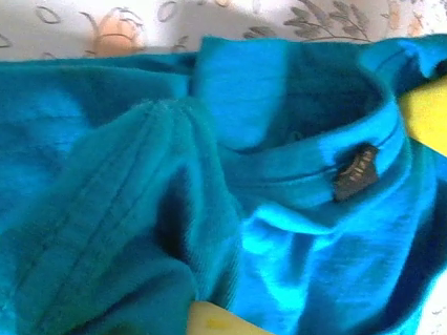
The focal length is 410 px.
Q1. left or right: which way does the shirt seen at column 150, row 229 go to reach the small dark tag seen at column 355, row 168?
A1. right

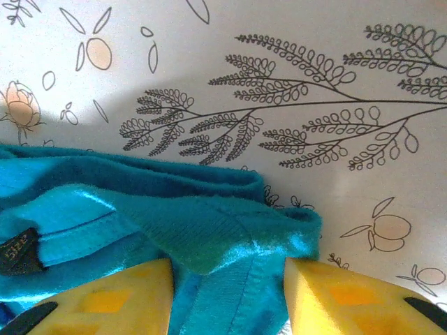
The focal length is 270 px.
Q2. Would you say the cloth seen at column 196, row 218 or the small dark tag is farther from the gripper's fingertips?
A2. the small dark tag

